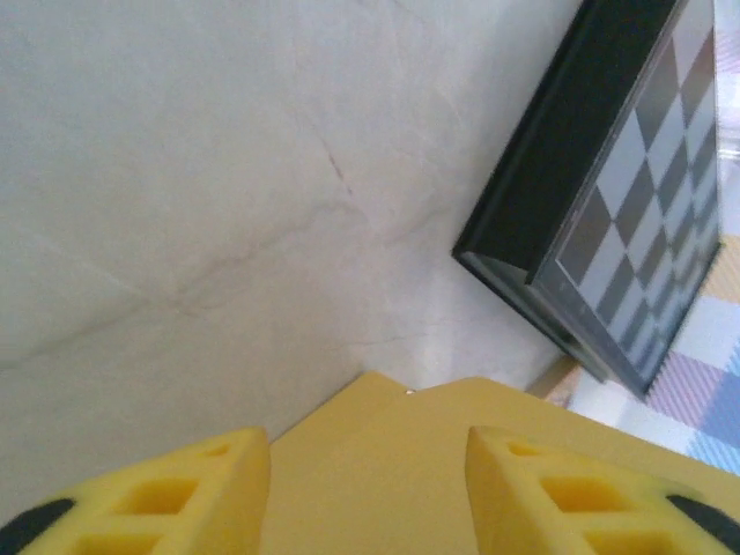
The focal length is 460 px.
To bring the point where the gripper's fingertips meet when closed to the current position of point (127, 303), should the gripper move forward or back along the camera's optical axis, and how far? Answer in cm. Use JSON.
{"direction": "forward", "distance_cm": 3.1}

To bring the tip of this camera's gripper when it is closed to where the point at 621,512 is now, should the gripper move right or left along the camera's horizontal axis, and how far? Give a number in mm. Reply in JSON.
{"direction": "right", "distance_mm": 33}

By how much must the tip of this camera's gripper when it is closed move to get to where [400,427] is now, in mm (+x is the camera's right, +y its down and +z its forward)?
(13, 19, 72)

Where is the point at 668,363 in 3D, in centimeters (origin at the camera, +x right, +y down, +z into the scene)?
(43.4, 12.0, 63.8)

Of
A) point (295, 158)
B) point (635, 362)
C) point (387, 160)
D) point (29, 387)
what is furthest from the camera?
point (635, 362)

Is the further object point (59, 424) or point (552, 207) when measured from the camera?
point (552, 207)

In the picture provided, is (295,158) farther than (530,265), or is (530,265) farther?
(530,265)

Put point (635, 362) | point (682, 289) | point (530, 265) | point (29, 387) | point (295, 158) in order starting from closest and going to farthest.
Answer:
1. point (29, 387)
2. point (295, 158)
3. point (530, 265)
4. point (635, 362)
5. point (682, 289)

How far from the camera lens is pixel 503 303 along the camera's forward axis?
271 millimetres

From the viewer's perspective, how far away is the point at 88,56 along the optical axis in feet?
0.331

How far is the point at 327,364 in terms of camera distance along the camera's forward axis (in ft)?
0.610

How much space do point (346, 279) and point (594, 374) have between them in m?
0.359

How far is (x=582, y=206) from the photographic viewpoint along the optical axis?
202mm

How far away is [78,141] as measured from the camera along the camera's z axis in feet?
0.343

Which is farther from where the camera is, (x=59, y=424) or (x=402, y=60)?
(x=402, y=60)

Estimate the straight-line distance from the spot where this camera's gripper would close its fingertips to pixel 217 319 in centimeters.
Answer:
7.4

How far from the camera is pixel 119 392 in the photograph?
131 millimetres

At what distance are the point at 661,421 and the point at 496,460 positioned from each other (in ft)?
2.320

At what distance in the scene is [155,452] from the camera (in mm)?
145

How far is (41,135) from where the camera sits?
0.327 feet

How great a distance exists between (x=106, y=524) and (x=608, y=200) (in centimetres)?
23.4

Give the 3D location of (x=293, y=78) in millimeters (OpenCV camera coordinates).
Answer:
(-21, -60, 135)

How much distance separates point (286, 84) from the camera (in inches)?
5.29

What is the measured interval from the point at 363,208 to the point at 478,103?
7.4 centimetres

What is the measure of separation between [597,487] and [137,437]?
0.128 meters

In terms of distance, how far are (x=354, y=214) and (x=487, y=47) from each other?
0.093 metres

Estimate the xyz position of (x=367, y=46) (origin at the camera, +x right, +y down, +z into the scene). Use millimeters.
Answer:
(1, -77, 149)
